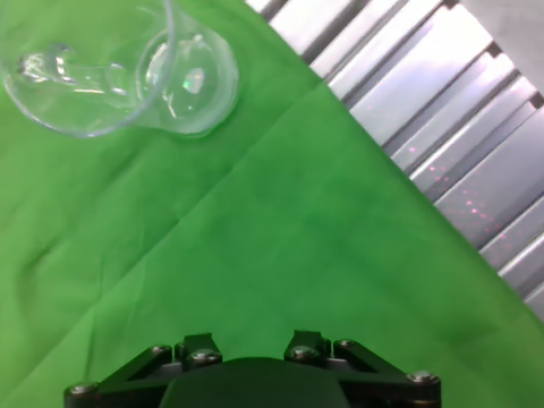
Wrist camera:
(1) Is it the case that the surface at (75,263) lies farther from the camera than the surface at (510,313)?
Solution: Yes.
(2) I want to know how far the surface at (455,90) is from the camera. Answer in cm.
Solution: 32 centimetres.
(3) Please report the distance between the lens and the surface at (177,313). Answer in cm.
Solution: 36 centimetres.
(4) Distance of the surface at (356,232) from the lens (cm)?
Solution: 33 centimetres.
(5) What's the depth to the surface at (200,130) (cm)?
Solution: 35 centimetres.
(6) I want to know how far the surface at (164,211) is from the camera. Answer in cm.
Solution: 36 centimetres.
